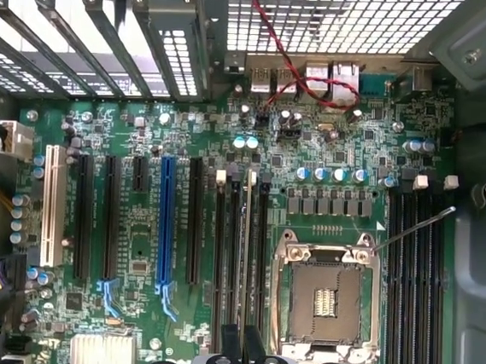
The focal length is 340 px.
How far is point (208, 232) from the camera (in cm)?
24.7
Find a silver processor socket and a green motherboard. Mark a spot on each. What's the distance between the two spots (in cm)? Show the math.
Silver processor socket: at (326, 294), depth ≈ 24.2 cm
Green motherboard: at (138, 251), depth ≈ 24.8 cm
Offset in the image plane ≈ 14.0 cm
Depth offset = 24.8 − 24.2 = 0.6 cm
Distance = √(offset in the image plane² + depth offset²) = √(14.0² + 0.6²) = 14.0 cm
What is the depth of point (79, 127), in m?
0.252
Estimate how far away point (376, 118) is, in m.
0.246
